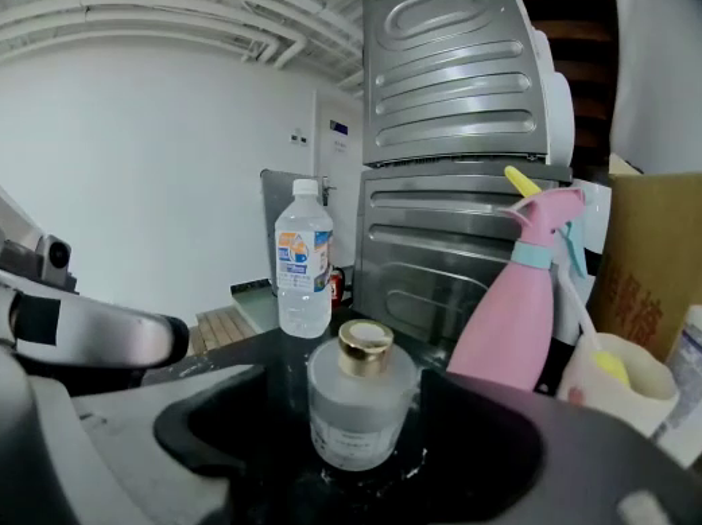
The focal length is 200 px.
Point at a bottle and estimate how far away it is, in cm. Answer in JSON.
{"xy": [303, 228], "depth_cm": 22.7}
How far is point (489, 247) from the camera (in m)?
0.383
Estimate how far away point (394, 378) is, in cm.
10.8
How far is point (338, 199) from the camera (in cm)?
237.5
